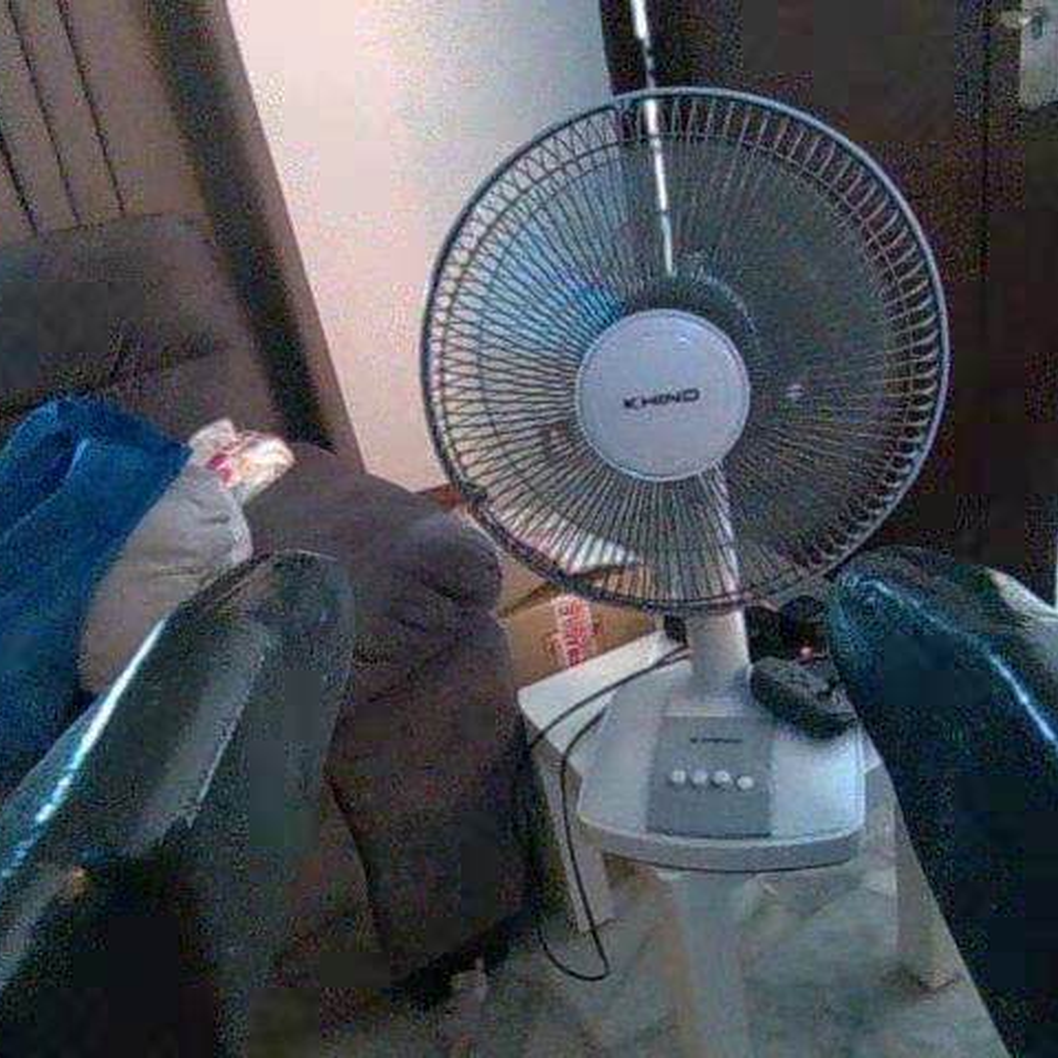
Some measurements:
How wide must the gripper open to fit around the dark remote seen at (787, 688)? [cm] 4.8 cm
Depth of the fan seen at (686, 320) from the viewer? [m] 0.518 m
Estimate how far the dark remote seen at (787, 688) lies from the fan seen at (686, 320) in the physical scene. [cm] 38.4 cm
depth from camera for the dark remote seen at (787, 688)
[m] 0.769 m
